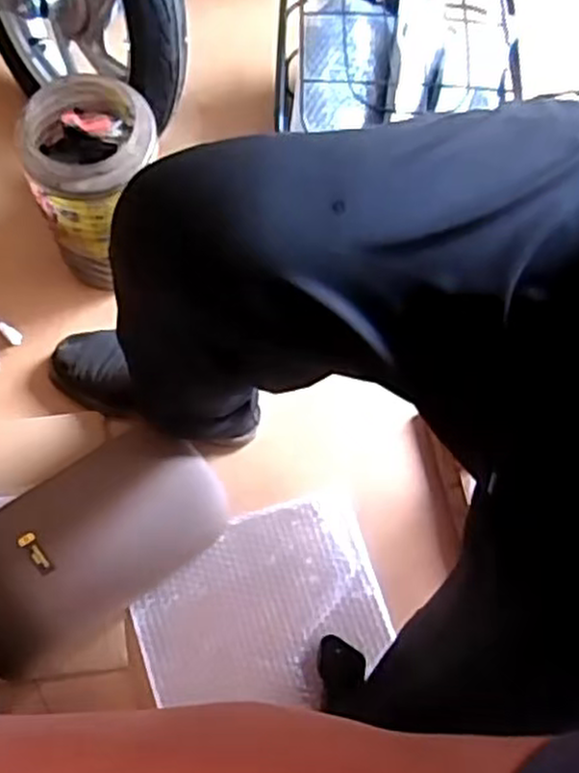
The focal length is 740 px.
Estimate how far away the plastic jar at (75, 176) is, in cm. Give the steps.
Opposite edges: (89, 74), (89, 287)
True span ≈ 26.3 cm
Span in the image = 287 - 74 = 213 px
Depth = focal length · true span / span in the image = 740 · 26.3 / 213 = 91.4 cm
